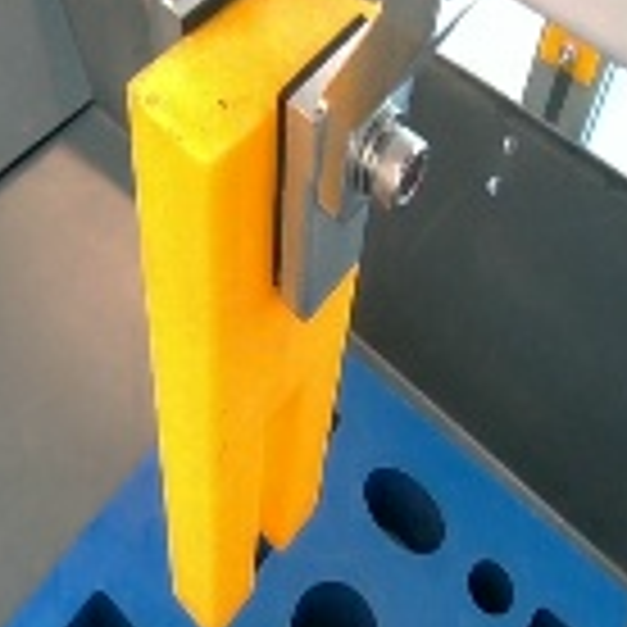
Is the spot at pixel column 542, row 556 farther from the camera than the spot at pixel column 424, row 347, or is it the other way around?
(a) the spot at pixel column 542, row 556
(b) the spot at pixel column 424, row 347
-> b
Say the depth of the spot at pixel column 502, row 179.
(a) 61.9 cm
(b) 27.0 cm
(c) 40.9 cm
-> c
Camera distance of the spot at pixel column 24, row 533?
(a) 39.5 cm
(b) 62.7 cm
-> a
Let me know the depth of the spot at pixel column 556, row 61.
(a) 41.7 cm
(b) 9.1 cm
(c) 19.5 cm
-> a
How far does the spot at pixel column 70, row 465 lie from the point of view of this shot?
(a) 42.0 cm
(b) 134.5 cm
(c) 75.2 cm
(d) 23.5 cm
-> a
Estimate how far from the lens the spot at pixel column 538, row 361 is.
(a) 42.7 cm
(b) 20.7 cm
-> a
